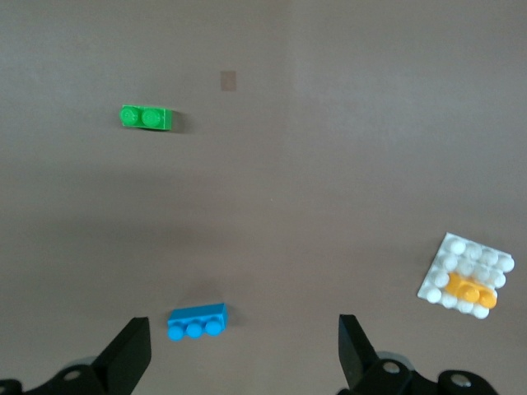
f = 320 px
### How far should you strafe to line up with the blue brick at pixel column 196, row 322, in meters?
left 0.107 meters

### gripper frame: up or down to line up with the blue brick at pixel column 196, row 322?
down

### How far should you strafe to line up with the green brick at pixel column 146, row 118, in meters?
left 0.161 meters

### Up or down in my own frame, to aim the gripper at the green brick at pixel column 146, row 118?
up

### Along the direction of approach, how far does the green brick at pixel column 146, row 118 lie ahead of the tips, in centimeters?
roughly 30.7 centimeters

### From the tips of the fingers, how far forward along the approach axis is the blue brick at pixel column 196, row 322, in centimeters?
roughly 35.7 centimeters

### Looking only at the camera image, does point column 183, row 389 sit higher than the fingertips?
no

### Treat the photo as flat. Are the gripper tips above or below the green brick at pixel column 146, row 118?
below

